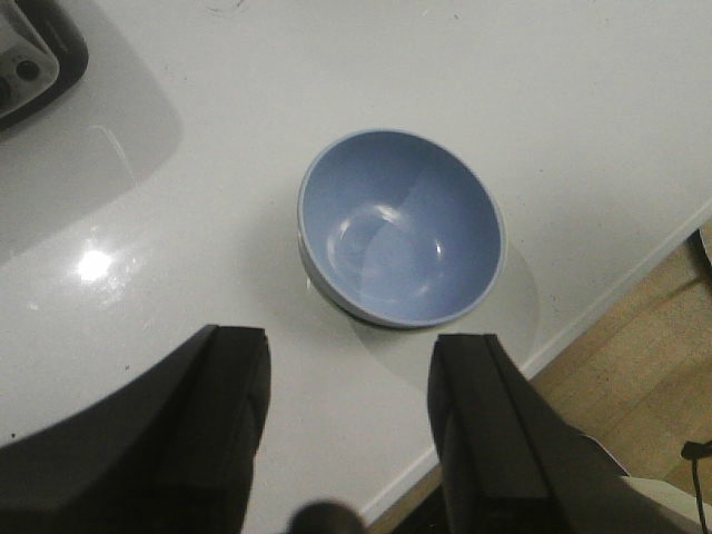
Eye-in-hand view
Relative to the camera, the point at (381,231) sits at a depth of three hundred eighty-three millimetres.
The distance between the lens and the point at (107,378) is three hundred sixty-one millimetres.
From the lens, the point at (402,224) is about three hundred eighty-nine millimetres away.
The camera is separated from the point at (686,50) by four hundred eighty-five millimetres.
In camera coordinates, the point at (25,261) has a depth of three hundred ninety-one millimetres.
Seen from the camera, the point at (524,75) lies at a depth of four hundred sixty-eight millimetres.
